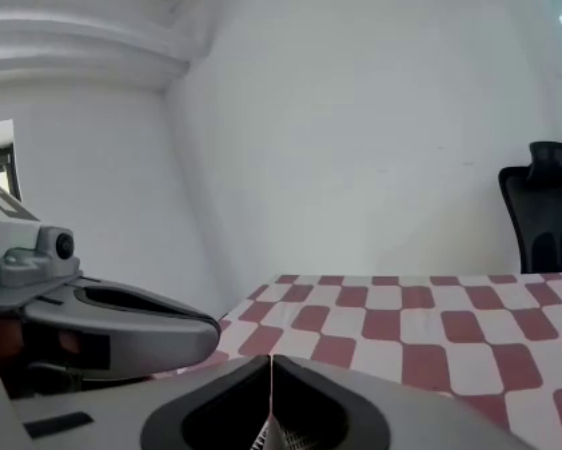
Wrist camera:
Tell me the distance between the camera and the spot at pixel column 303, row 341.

I'd say 0.314 m.

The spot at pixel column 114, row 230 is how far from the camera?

I'd estimate 0.918 m.

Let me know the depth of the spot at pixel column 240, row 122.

1.092 m, roughly.

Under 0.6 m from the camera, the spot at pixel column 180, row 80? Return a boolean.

False

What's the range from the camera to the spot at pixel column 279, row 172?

I'd say 1.079 m.

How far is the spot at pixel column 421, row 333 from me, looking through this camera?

Looks like 0.259 m.

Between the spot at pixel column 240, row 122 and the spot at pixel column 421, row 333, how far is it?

My estimate is 1.209 m.

